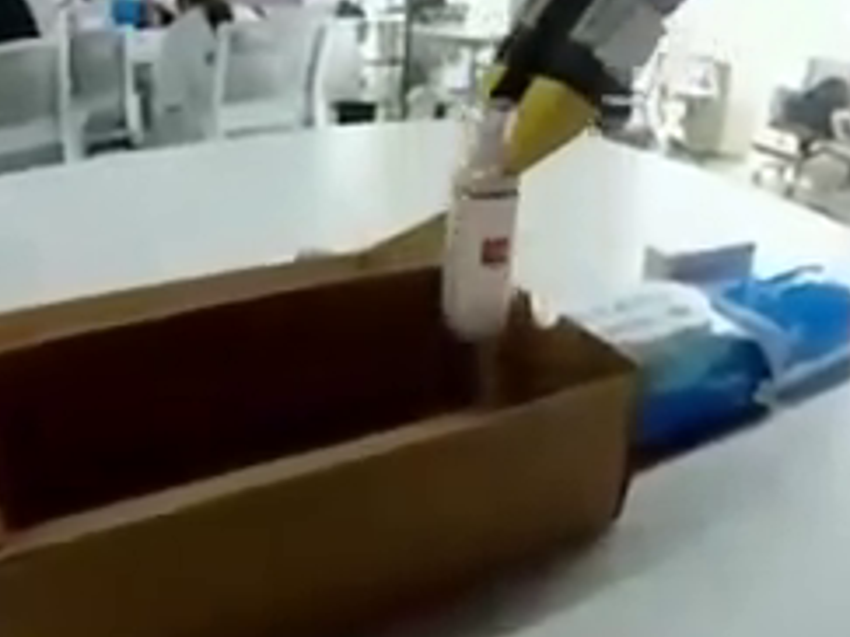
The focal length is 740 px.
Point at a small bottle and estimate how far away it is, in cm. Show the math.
Location: (484, 201)
Edges: (471, 341), (491, 107)
Size in the image = √((491 − 471)² + (341 − 107)²) = 235 px
Actual size ≈ 11.6 cm
Depth = focal length × actual size ÷ size in the image = 740 × 11.6 ÷ 235 = 36.5 cm
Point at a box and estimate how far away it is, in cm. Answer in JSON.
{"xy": [134, 551], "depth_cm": 21.8}
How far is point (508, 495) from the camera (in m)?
0.305
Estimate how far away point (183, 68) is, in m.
2.339
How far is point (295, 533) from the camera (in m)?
0.251
